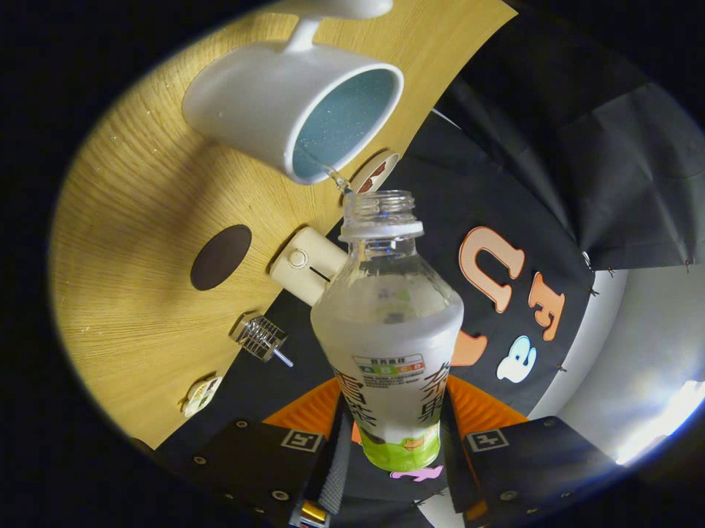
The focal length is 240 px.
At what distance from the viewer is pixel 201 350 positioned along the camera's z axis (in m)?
0.353

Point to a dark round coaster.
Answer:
(219, 256)

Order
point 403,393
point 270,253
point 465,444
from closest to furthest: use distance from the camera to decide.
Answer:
point 465,444, point 403,393, point 270,253

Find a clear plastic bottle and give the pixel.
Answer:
(388, 322)

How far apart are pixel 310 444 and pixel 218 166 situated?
0.222 meters

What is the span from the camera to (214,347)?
40.2cm

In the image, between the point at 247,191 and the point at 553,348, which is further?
the point at 553,348

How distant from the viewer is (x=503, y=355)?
2.421ft

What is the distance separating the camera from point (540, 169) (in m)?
0.691

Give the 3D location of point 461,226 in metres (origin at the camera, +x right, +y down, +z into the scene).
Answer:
(0.381, -0.156, 0.782)

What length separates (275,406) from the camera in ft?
1.978

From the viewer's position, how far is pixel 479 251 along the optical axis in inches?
30.72

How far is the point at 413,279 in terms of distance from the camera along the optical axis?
0.082 m

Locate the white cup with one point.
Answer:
(292, 103)

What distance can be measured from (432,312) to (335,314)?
0.033m

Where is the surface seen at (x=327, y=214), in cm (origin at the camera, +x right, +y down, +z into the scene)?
(-5.7, -12.5, 52.2)

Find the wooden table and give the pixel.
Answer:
(135, 220)

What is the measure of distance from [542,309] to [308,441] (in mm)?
1139

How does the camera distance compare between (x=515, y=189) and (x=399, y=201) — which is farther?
(x=515, y=189)

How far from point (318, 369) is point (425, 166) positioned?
34.36 inches

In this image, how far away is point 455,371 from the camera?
69.3cm
